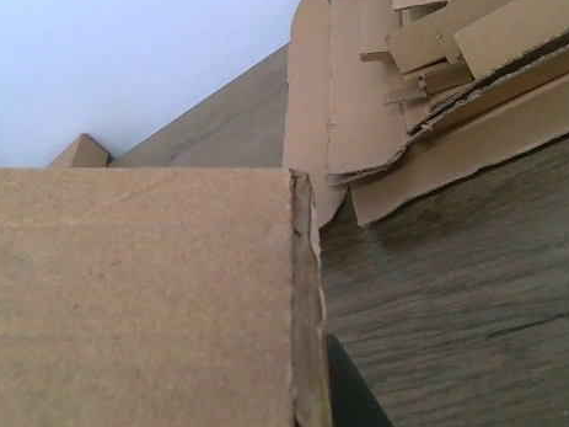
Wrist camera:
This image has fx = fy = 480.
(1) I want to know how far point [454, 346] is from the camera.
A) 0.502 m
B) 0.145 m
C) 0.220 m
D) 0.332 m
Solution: C)
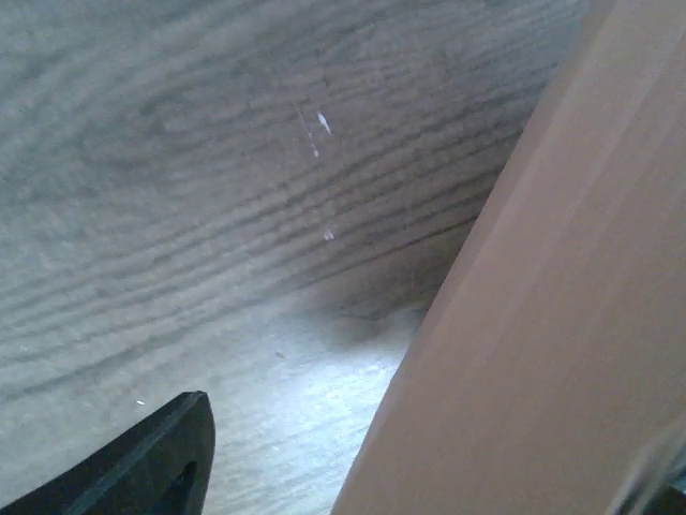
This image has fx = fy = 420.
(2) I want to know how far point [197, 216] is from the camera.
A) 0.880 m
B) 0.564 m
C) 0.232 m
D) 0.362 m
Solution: C)
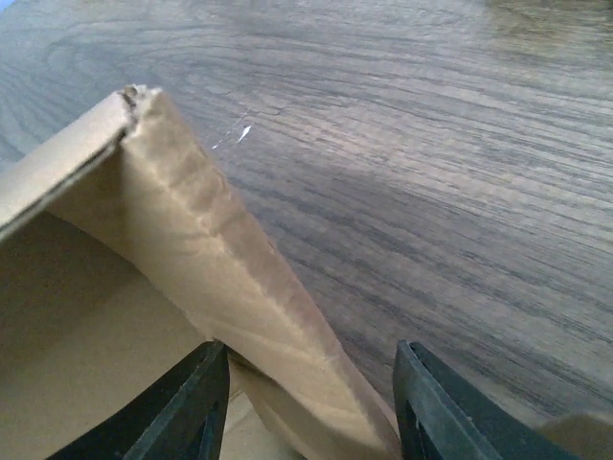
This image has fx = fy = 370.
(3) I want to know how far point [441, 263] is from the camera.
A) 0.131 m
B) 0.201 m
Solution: A)
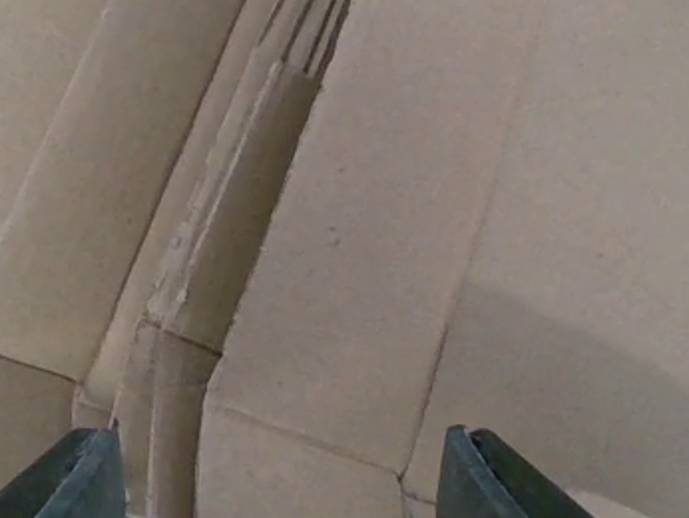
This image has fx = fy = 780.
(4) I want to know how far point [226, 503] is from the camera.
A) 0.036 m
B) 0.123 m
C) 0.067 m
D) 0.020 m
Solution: B)
